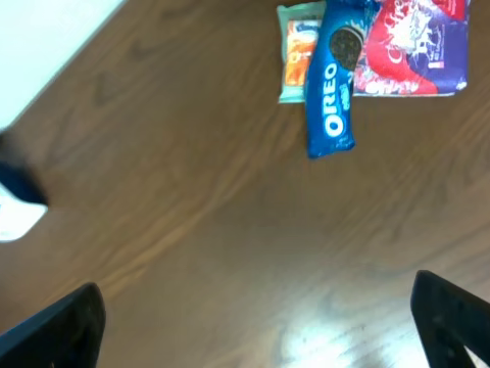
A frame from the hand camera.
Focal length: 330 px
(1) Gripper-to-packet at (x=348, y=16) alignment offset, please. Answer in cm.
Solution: 10.5 centimetres right, 8.6 centimetres up.
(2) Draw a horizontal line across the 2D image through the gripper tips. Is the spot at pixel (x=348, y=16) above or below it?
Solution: Above.
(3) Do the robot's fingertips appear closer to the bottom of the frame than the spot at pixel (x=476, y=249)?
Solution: Yes.
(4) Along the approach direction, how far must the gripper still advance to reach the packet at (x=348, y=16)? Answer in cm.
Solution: 32.6 centimetres.
